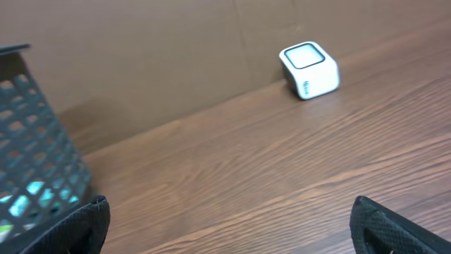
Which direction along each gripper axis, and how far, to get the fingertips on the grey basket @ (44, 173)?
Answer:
Left 24.1cm, then down 11.5cm, then forward 17.2cm.
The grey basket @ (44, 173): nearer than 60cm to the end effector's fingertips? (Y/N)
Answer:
Y.
